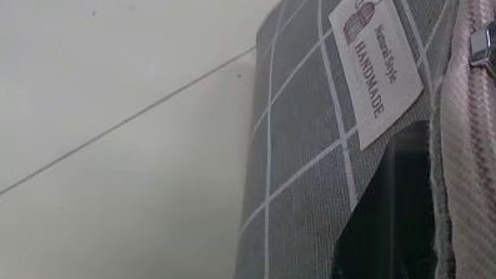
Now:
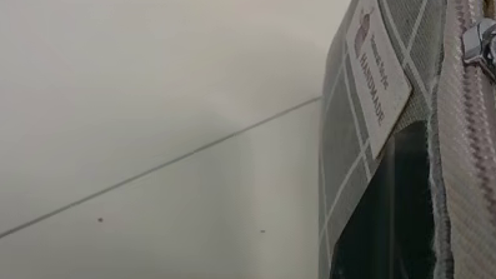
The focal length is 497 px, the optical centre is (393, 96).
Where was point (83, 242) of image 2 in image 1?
[228, 90]
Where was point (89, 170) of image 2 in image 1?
[218, 47]
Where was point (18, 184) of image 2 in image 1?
[171, 63]
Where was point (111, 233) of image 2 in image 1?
[247, 82]
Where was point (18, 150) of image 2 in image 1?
[163, 43]
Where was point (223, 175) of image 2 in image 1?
hidden
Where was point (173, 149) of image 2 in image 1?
hidden
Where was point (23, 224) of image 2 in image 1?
[183, 85]
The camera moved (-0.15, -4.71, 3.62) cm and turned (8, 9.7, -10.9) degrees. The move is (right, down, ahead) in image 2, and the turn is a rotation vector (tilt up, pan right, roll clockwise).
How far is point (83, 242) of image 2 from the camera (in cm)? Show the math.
Match in image 1: (228, 90)
Lens distortion: small
Corrected for the turn = (228, 90) rotated by (-8, -9.7, 10.9) degrees = (125, 119)
Parallax in y = 119 - 242 = -123 px
Pixels from centre = 119 - 96 = 23 px
Depth = (focal length × move down - pixels from centre × move ahead) / parallax = (497 × (-4.71) - 23 × 3.62) / (-123) = (-2340.87 - 83.26) / (-123) = -2424.13 / (-123) = 19.7 cm
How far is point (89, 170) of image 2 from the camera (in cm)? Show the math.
Match in image 1: (218, 47)
Lens distortion: small
Corrected for the turn = (218, 47) rotated by (-8, -9.7, 10.9) degrees = (126, 72)
Parallax in y = 72 - 170 = -98 px
Pixels from centre = 72 - 96 = -24 px
Depth = (focal length × move down - pixels from centre × move ahead) / parallax = (497 × (-4.71) - (-24) × 3.62) / (-98) = (-2340.87 - (-86.88)) / (-98) = -2253.99 / (-98) = 23.0 cm
